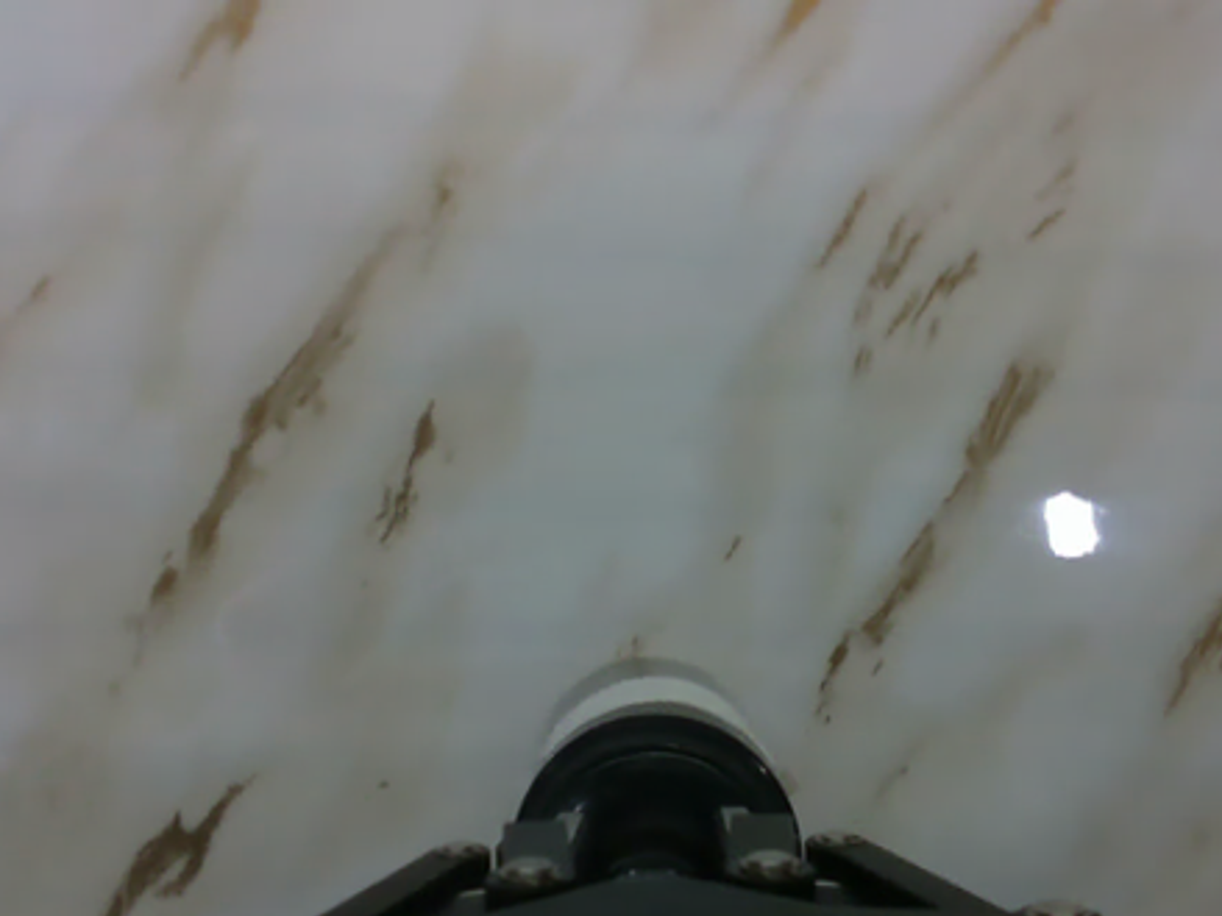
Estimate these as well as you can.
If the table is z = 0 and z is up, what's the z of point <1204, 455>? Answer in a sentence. It's 0 mm up.
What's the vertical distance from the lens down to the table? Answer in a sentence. It's 386 mm up.
